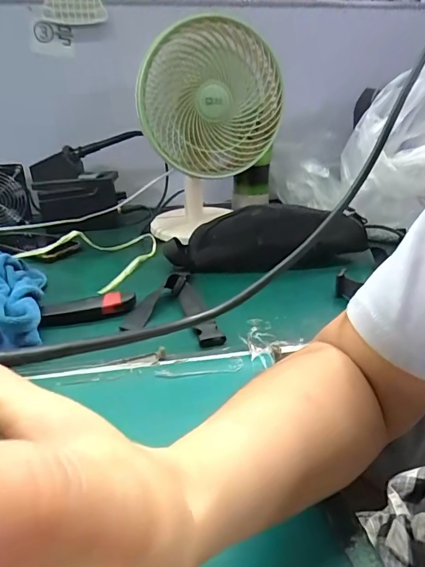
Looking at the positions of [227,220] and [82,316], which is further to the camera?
[227,220]

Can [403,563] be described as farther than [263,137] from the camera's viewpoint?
No

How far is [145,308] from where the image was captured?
0.527 m

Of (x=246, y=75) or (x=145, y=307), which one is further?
(x=246, y=75)

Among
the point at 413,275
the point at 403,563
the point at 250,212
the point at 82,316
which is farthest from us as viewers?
the point at 250,212

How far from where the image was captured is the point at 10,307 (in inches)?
17.11

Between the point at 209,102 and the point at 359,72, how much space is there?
48.6cm

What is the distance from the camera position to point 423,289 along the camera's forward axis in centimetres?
24.8

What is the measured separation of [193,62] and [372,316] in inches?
20.34

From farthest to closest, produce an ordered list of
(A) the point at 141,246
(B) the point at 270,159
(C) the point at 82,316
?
(B) the point at 270,159
(A) the point at 141,246
(C) the point at 82,316

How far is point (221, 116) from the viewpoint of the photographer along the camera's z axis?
0.650 meters

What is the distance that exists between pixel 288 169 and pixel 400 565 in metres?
0.755

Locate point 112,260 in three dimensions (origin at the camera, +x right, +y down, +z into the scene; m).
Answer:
(-0.170, -0.039, 0.714)

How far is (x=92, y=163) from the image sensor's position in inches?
32.93

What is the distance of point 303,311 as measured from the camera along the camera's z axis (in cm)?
52.8

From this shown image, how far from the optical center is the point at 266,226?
632 millimetres

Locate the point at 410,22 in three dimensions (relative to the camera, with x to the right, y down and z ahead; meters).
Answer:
(0.455, -0.599, 0.960)

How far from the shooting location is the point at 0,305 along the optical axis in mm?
440

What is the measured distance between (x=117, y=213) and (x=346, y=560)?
0.694m

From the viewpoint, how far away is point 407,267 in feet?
0.856

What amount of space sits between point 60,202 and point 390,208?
60.7cm

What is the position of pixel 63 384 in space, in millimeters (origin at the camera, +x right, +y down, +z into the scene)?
(-141, 96, 397)

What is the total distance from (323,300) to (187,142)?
32.8 centimetres
